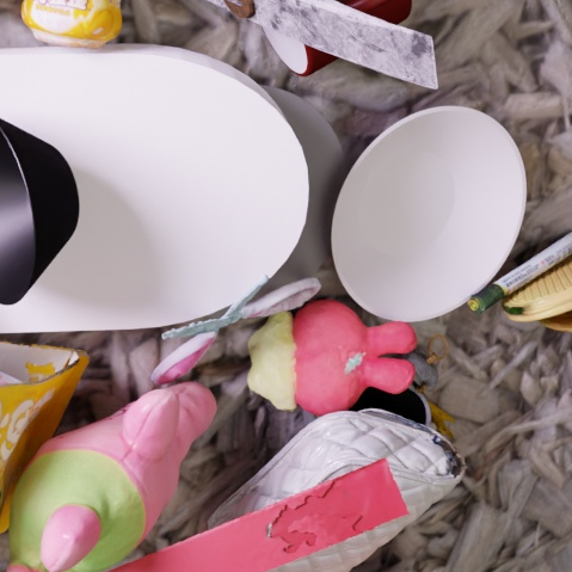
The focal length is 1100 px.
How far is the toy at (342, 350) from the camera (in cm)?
85.5
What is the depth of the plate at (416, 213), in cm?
86.3
